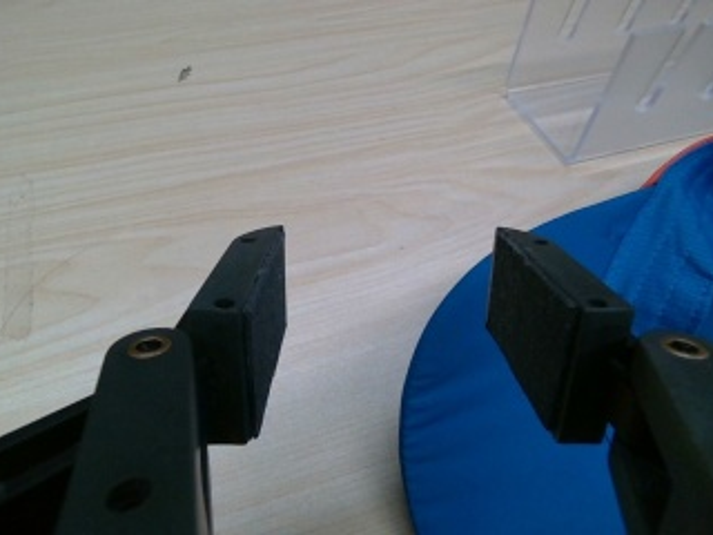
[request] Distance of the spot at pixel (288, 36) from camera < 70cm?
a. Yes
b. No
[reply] a.
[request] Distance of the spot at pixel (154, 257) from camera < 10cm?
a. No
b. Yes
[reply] a.
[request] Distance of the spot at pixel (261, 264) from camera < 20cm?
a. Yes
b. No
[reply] a.
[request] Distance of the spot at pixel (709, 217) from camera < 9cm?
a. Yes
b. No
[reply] b.
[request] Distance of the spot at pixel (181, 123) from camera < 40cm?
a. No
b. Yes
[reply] b.
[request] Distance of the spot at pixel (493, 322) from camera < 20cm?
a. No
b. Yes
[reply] b.
